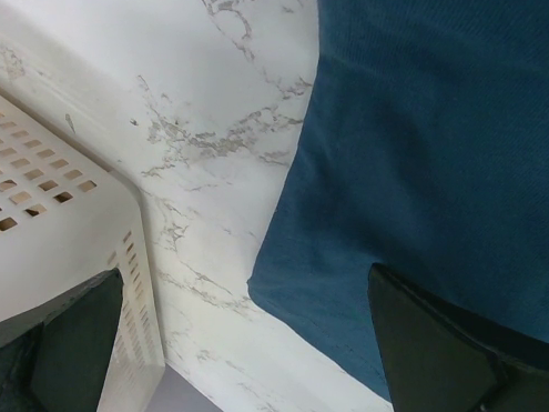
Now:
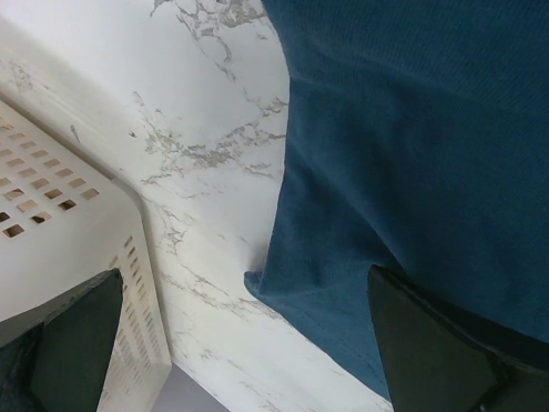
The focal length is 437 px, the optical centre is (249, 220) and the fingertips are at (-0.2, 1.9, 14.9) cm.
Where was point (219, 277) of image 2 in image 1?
[221, 274]
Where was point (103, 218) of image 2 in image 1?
[101, 211]
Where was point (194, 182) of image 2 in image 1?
[200, 173]
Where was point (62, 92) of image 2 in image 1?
[58, 78]
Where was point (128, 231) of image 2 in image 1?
[127, 225]
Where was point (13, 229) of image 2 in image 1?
[5, 222]
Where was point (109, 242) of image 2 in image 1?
[107, 237]
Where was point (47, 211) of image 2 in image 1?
[41, 204]
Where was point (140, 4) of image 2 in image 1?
out of view
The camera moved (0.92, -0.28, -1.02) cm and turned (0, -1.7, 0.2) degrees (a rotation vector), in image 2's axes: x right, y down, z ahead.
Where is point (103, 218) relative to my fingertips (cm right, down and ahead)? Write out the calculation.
Same point in image 1: (101, 211)
Lens distortion: small
With the camera's turn undone = (101, 211) rotated by (0, 1.7, -0.2) degrees = (115, 212)
Disparity in x = 115 - 103 = 12 px
Pixels from centre = 115 - 249 = -134 px
Depth = (focal length * move right - pixels from centre * move ahead) / disparity = (437 * 0.92 - (-134) * (-1.02)) / 12 = (402.04 - 136.68) / 12 = 265.36 / 12 = 22.1 cm
Right of the camera = (x - centre x) * depth / focal length = (103 - 249) * 22.1 / 437 = -7.4 cm
Down from the camera = (y - centre y) * depth / focal length = (218 - 220) * 22.1 / 437 = -0.1 cm
Offset = (right, down, depth) - fingertips = (-7.4, -0.1, 22.1) - (-0.2, 1.9, 14.9) = (-7.2, -2.0, 7.2) cm
Is that point where the fingertips would close? no
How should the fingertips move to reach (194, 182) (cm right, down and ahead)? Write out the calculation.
Same point in image 1: (200, 173)
Lens distortion: small
With the camera's turn undone = (200, 173) rotated by (0, 1.7, -0.2) degrees = (213, 173)
Disparity in x = 213 - 194 = 19 px
Pixels from centre = 213 - 249 = -36 px
Depth = (focal length * move right - pixels from centre * move ahead) / disparity = (437 * 0.92 - (-36) * (-1.02)) / 19 = (402.04 - 36.72) / 19 = 365.32 / 19 = 19.2 cm
Right of the camera = (x - centre x) * depth / focal length = (194 - 249) * 19.2 / 437 = -2.4 cm
Down from the camera = (y - centre y) * depth / focal length = (182 - 220) * 19.2 / 437 = -1.7 cm
Offset = (right, down, depth) - fingertips = (-2.4, -1.7, 19.2) - (-0.2, 1.9, 14.9) = (-2.2, -3.6, 4.3) cm
Is that point where the fingertips would close? no
